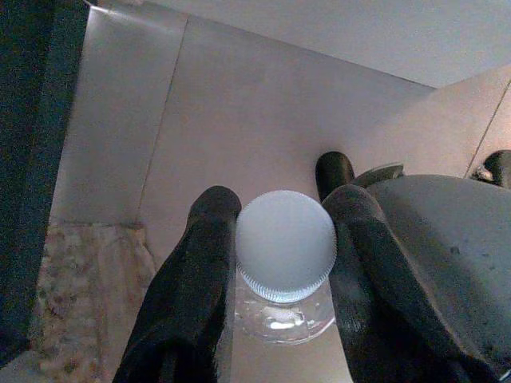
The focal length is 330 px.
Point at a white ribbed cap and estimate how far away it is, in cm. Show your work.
Position in the image: (286, 246)
Opposite edges: (282, 190), (289, 302)
Size in the image = √((289 − 282)² + (302 − 190)²) = 112 px
True size ≈ 3.0 cm
Depth = focal length × true size ÷ size in the image = 330 × 3.0 ÷ 112 = 8.8 cm
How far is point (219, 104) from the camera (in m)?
0.61
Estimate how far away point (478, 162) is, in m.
0.59
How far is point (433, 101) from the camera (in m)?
0.57
